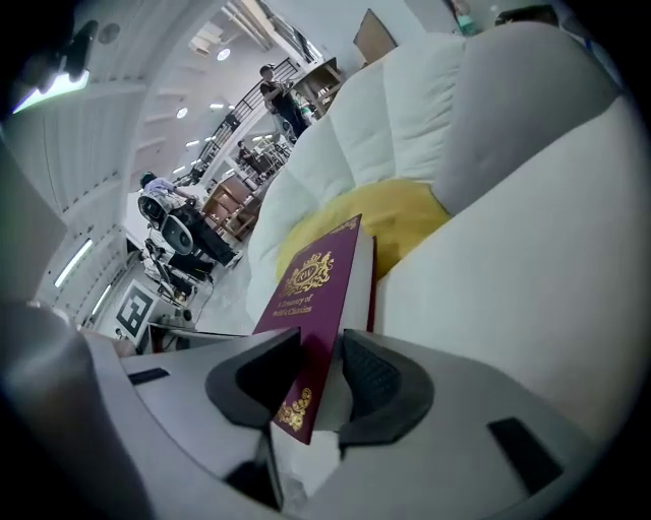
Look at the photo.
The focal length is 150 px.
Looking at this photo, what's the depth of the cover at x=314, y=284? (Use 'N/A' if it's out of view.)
0.140 m.
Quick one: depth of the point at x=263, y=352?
0.069 m.
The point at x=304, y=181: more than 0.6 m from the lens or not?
No.
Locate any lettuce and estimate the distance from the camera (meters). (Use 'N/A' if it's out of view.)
N/A
